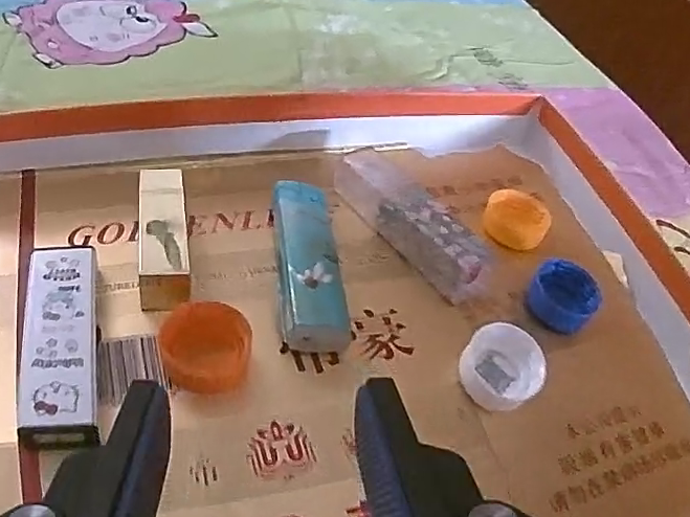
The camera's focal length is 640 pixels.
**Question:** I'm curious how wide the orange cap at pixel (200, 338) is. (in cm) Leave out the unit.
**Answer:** 3.0

